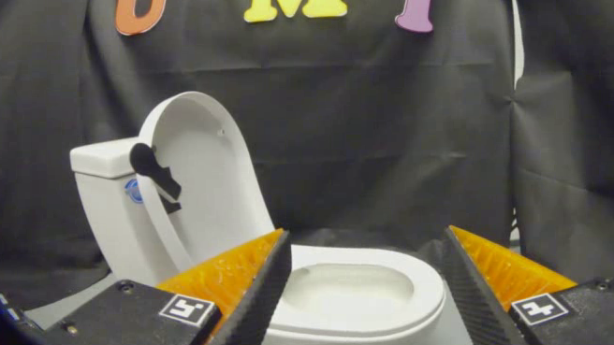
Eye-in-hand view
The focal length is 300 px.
**Which is at a greater distance from the camera, point (x=434, y=316) or point (x=334, y=69)? Tell me briefly.**
Point (x=334, y=69), by depth.

**Determine the distance from point (x=254, y=147) to point (x=384, y=156). Tell me briefly.**
Around 51.7 centimeters, point to point.

**What depth would a depth sensor at the camera report for point (x=606, y=208)? Answer in a sentence.**
I'd estimate 42.0 centimeters.

**dist point (x=434, y=316) to point (x=439, y=146)? Tell me briefly.**
~81.2 centimeters

